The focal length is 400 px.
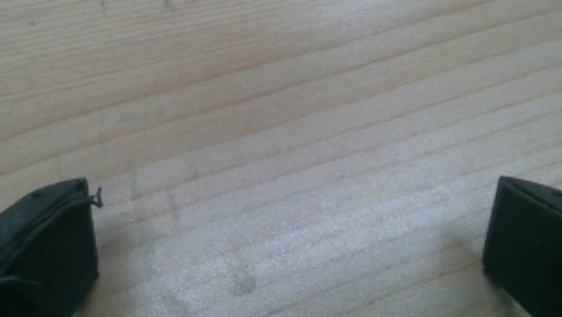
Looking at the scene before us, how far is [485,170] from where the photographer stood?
0.378 ft

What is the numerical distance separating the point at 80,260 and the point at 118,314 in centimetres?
2.1

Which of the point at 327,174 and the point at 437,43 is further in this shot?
the point at 437,43

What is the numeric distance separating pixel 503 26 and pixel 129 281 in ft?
0.462

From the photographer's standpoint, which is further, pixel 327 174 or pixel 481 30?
pixel 481 30

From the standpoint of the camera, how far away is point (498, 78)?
0.427ft

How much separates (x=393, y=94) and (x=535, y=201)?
0.182 ft

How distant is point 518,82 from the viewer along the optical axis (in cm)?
13.0

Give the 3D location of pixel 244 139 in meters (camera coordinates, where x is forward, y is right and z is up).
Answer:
(0.113, -0.011, 0.005)

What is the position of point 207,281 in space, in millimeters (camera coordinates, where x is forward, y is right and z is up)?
(95, -18, -30)

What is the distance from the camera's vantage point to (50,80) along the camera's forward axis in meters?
0.118

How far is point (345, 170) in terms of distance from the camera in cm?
11.1

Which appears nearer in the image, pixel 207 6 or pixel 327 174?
pixel 327 174

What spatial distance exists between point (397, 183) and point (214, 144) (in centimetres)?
5.1

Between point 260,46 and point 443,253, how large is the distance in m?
0.080

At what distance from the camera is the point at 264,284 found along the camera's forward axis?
3.76 inches

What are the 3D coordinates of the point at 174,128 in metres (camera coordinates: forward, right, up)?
(0.113, -0.031, 0.009)

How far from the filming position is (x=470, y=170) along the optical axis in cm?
11.5

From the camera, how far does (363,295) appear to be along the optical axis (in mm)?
96

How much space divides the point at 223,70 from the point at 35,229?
75 millimetres

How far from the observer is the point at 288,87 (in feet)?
0.402
